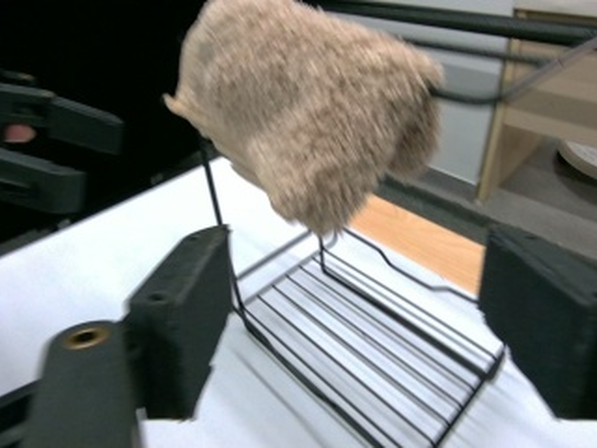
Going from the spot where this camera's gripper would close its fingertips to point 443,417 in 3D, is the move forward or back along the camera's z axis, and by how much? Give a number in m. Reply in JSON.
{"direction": "forward", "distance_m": 0.196}

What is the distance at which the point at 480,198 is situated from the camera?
148.1 cm

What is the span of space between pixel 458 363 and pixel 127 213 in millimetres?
446

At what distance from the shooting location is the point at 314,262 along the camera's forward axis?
45.4 cm

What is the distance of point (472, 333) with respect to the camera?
364mm

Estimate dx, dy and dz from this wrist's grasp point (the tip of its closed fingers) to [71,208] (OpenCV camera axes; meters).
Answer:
(-0.129, -0.017, 0.098)

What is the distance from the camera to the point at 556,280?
2.75 inches

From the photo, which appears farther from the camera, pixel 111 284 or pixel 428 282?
pixel 111 284

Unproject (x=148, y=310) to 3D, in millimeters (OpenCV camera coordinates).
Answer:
(-26, 15, 71)

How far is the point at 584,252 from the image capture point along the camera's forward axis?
4.048 feet

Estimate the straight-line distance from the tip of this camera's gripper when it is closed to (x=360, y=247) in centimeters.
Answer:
36.1

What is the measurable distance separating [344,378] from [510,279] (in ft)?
0.94

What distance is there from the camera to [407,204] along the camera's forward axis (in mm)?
1521

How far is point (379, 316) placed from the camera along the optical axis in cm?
38.9

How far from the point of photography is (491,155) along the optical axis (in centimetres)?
137.2

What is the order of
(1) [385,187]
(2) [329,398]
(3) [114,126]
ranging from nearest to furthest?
(3) [114,126] → (2) [329,398] → (1) [385,187]

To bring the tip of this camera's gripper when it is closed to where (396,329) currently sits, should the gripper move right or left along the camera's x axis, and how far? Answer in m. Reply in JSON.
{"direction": "right", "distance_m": 0.077}

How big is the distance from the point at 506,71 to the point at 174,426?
131.4 centimetres

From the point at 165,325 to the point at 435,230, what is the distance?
479mm

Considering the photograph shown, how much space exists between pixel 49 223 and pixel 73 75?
1.889 ft

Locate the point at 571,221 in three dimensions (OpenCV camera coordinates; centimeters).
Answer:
(95.2, -1.0, 135.3)

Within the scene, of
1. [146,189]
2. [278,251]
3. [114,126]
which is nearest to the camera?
[114,126]

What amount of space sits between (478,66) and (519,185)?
54.9cm

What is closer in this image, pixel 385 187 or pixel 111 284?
pixel 111 284

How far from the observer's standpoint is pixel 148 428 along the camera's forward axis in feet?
1.06

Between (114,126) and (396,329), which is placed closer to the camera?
(114,126)

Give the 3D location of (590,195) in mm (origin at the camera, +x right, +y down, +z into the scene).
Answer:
(1099, -109, 1457)
